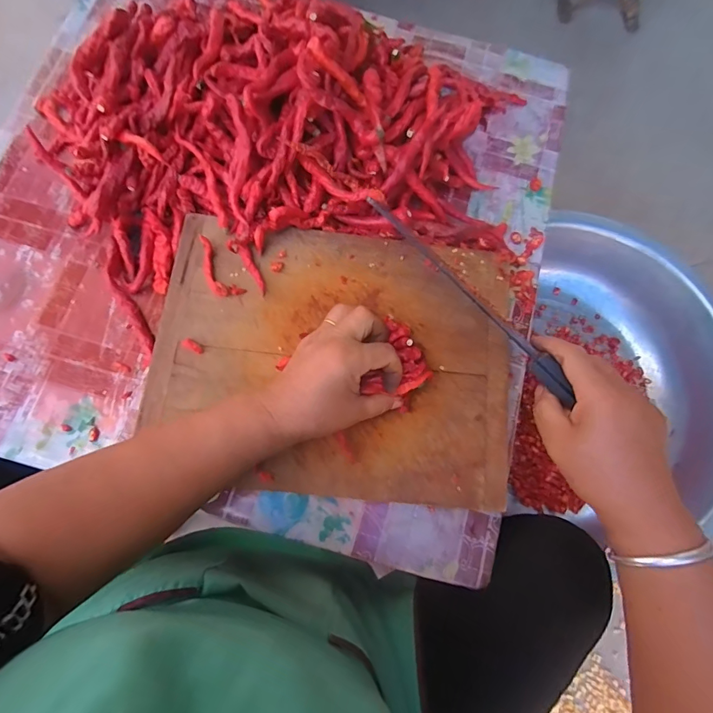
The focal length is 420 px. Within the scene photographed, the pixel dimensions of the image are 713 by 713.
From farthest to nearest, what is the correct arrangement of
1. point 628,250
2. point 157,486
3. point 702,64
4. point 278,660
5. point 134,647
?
point 702,64
point 628,250
point 157,486
point 278,660
point 134,647

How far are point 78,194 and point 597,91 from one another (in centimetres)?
133.9

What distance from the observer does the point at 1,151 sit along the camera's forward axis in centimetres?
48.5

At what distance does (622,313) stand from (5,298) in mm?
1049

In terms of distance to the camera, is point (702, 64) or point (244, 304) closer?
point (244, 304)

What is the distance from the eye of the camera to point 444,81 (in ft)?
1.618

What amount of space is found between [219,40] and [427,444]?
0.447m

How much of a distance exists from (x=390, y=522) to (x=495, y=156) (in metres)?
0.432

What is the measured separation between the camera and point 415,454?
1.271ft

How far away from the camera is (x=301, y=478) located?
0.371 metres

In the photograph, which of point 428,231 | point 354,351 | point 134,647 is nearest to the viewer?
point 134,647

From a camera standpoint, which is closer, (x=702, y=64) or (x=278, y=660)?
(x=278, y=660)

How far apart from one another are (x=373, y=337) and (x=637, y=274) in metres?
0.753

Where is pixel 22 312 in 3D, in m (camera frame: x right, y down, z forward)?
(-0.342, -0.045, 0.427)

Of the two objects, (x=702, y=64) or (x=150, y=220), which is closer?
(x=150, y=220)

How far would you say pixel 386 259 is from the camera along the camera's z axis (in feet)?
1.405

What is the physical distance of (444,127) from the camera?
422mm

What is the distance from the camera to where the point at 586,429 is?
281mm

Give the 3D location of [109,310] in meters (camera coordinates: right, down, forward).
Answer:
(-0.255, -0.048, 0.429)

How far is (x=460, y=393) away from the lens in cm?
39.7

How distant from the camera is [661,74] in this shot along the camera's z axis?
3.745ft

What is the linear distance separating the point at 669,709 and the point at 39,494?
1.281 feet

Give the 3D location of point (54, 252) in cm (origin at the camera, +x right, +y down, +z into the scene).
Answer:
(-32.1, -11.0, 44.3)
